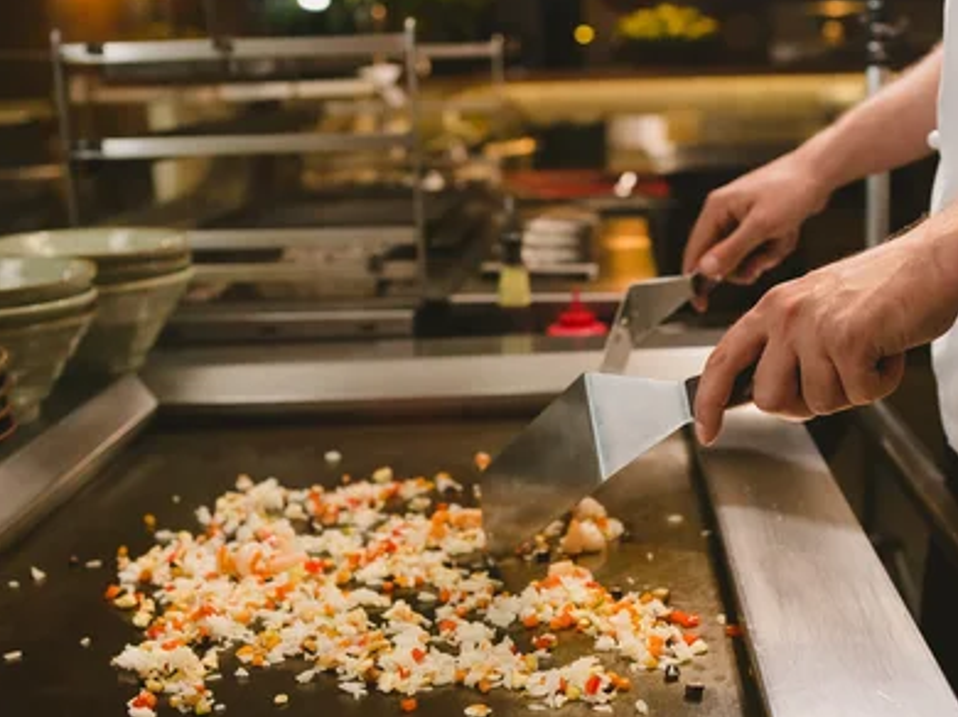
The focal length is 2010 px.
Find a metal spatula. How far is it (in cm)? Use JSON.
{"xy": [583, 448], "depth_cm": 121.8}
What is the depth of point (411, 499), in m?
1.38
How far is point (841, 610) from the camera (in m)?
1.14
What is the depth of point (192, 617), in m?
1.20
